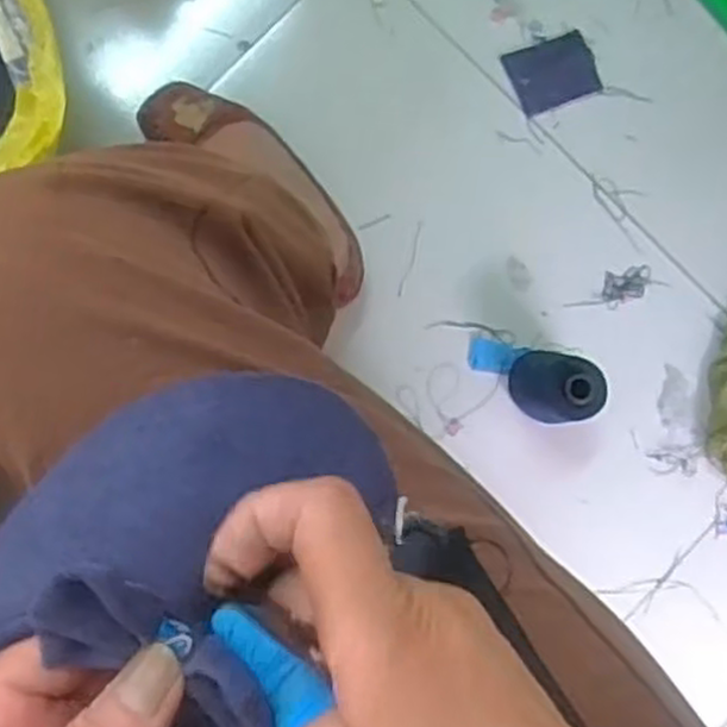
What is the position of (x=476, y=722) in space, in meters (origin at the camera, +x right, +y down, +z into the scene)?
(0.027, 0.086, 0.209)

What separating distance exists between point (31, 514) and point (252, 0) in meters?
0.645

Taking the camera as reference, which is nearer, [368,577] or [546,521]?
[368,577]

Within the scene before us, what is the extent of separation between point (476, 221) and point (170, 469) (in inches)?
23.88

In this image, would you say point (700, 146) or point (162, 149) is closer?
point (162, 149)

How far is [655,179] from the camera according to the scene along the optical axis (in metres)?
0.818

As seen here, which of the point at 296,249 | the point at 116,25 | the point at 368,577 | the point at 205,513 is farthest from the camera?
the point at 116,25

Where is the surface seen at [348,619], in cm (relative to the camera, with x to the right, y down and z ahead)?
(-0.4, 6.1, 21.0)

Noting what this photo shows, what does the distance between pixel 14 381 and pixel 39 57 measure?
0.875ft

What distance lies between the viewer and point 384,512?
26.0 centimetres

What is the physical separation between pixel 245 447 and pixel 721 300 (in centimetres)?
67.8

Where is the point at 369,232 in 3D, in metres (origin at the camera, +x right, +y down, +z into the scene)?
(0.005, -0.120, 0.803)

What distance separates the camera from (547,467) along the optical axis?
0.812 metres

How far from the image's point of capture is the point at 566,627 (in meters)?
0.328

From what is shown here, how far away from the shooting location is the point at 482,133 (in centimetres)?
82.1

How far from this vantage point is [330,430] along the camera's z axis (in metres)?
0.260

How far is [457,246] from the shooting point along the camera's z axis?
2.630ft

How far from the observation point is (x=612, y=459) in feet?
2.661

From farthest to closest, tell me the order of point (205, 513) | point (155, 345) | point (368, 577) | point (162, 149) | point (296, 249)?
1. point (296, 249)
2. point (162, 149)
3. point (155, 345)
4. point (205, 513)
5. point (368, 577)

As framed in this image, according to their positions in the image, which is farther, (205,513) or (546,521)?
(546,521)

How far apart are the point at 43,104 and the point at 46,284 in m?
0.241

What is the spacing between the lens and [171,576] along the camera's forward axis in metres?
0.242

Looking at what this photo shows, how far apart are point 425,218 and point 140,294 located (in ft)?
1.744
